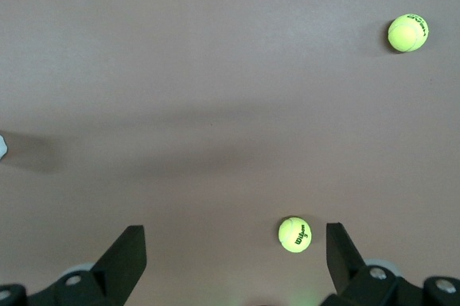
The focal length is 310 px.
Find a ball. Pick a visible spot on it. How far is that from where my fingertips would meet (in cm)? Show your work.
Where the fingertips would meet: pixel (236, 228), depth ≈ 16.4 cm
Ball: pixel (407, 35), depth ≈ 54.0 cm
Forward = object depth - fingertip depth = 54.0 - 16.4 = 37.6 cm
Right of the fingertips ≈ 27.8 cm
Down from the fingertips ≈ -20.3 cm
Distance = sqrt(forward^2 + right^2 + down^2) = sqrt(37.6^2 + 27.8^2 + (-20.3)^2) = 51.0 cm
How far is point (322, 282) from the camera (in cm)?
70.1
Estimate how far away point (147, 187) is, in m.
0.67
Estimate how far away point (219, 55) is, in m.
0.61
